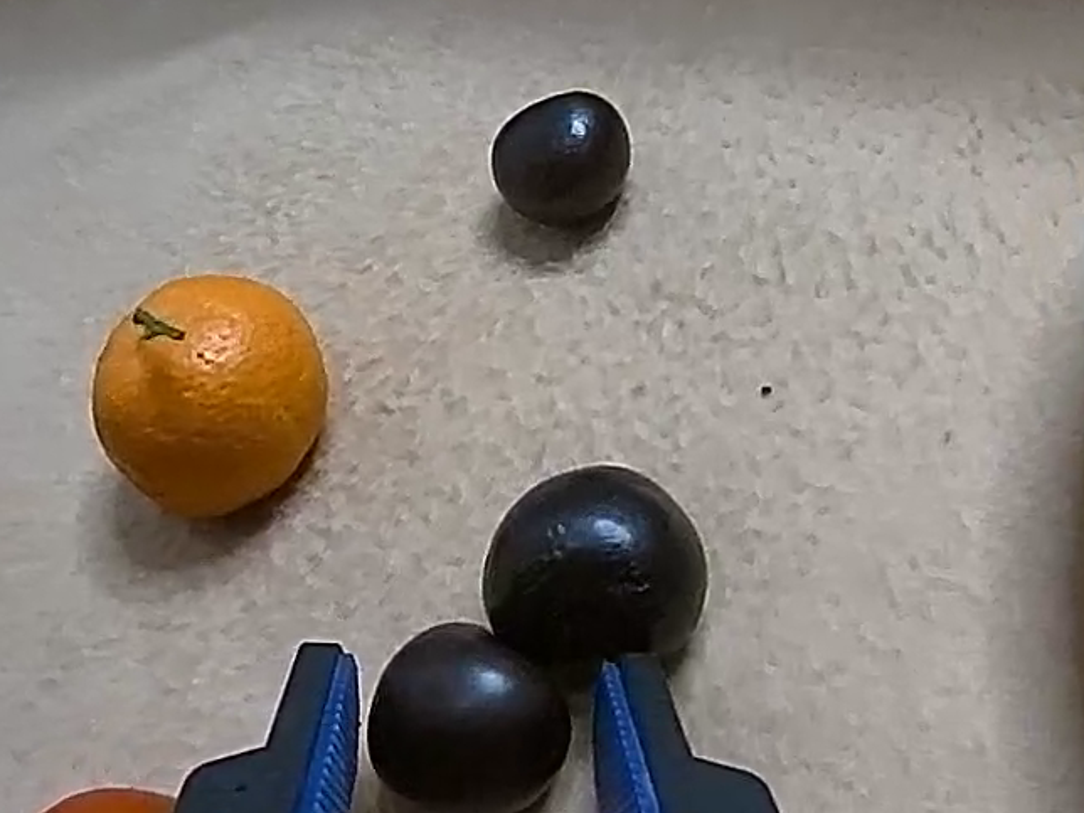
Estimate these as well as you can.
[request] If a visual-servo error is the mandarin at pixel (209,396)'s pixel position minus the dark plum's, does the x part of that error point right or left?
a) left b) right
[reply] a)
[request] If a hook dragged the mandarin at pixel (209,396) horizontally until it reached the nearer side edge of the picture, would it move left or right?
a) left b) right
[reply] a)
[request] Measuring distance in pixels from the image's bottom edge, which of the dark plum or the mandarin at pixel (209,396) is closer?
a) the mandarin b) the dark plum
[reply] b)
